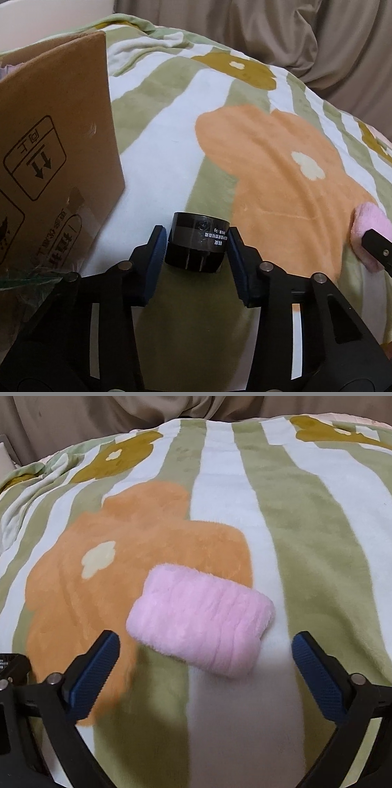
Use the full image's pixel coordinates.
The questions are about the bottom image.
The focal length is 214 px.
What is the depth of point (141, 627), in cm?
11.7
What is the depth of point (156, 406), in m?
0.51
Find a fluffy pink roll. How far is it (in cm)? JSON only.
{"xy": [200, 617], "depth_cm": 10.9}
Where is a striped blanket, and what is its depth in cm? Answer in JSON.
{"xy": [325, 530], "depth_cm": 14.3}
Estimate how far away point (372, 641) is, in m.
0.10
